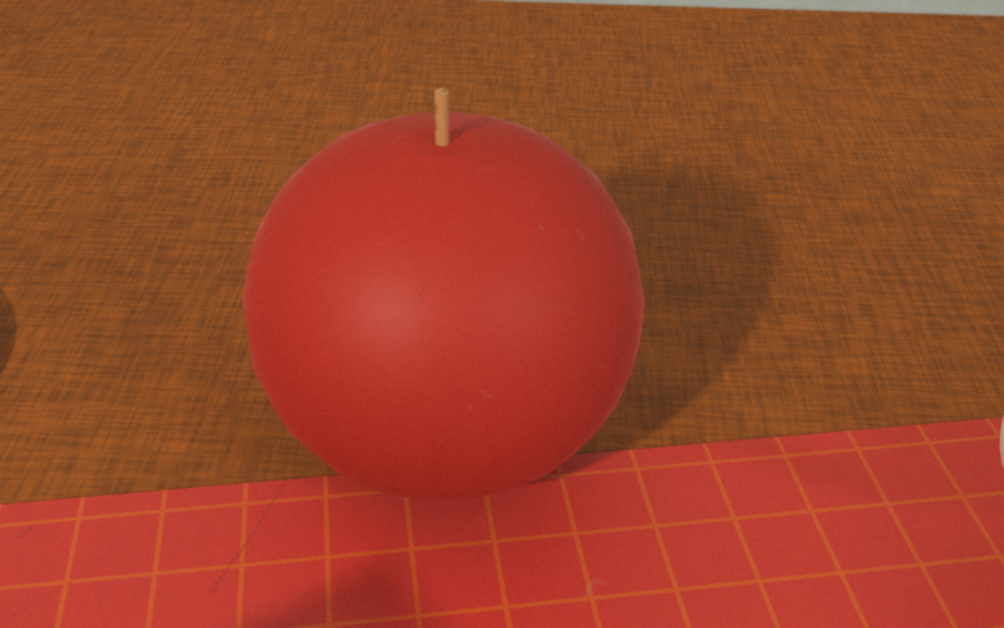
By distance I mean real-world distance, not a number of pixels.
From pixel <206, 76> to pixel <580, 454> it is 22.0cm.
Of pixel <629, 315> and pixel <580, 454>, the shallower in depth is pixel <629, 315>.
From the lens, pixel <756, 108> is about 38.8cm away.
The straight-line distance between pixel <402, 192> and pixel <756, 108> is 21.6cm.
Along the camera's viewing axis, pixel <365, 402> is 20.1cm out.
The estimated depth of pixel <508, 116> from the camera is 38.1cm.
